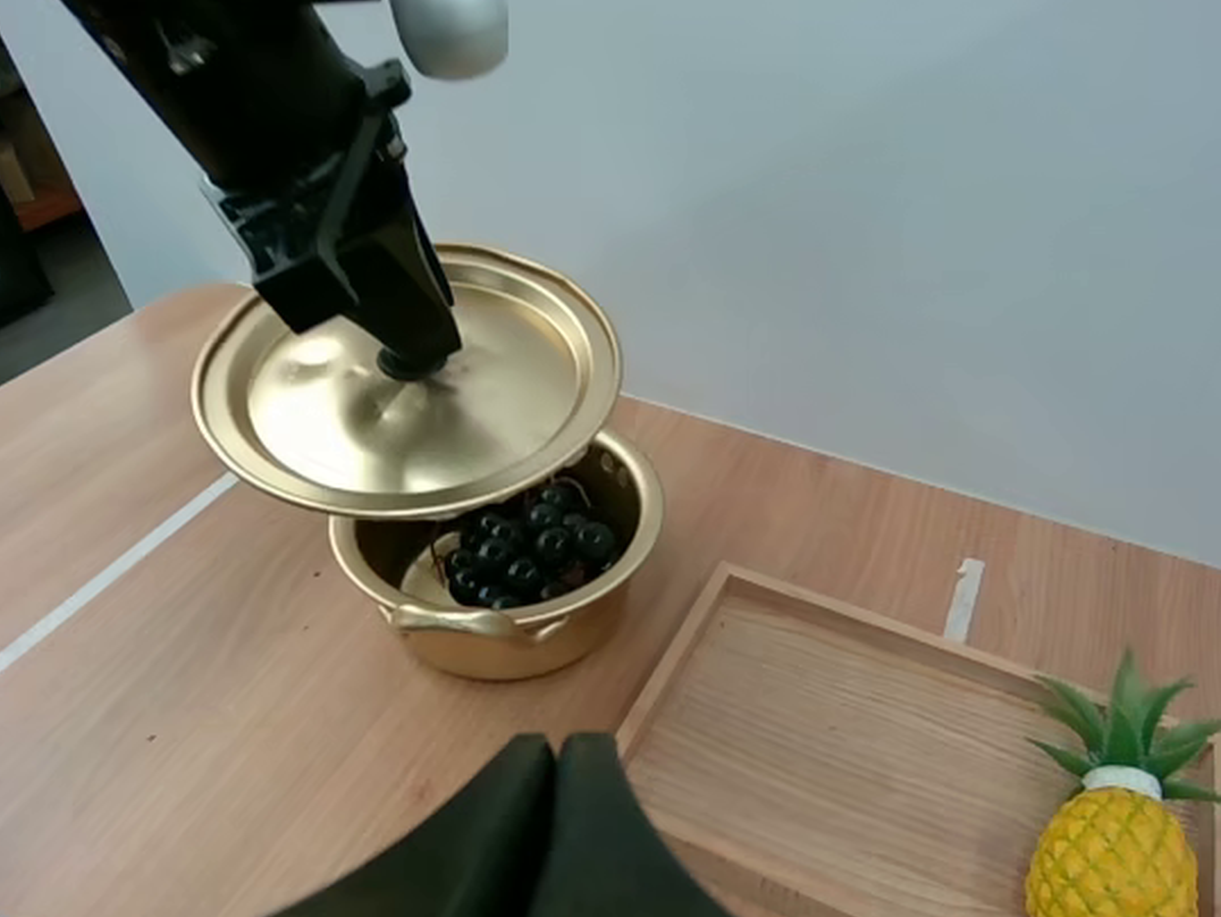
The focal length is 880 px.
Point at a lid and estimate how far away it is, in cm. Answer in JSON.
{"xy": [298, 411], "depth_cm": 35.3}
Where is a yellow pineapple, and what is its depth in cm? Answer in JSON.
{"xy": [1115, 870], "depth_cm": 31.9}
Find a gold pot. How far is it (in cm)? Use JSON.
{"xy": [514, 643], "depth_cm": 39.3}
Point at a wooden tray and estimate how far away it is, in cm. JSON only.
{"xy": [827, 756], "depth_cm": 41.6}
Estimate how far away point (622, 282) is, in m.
0.58
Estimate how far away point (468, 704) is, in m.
0.44
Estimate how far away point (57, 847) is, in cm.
38.3
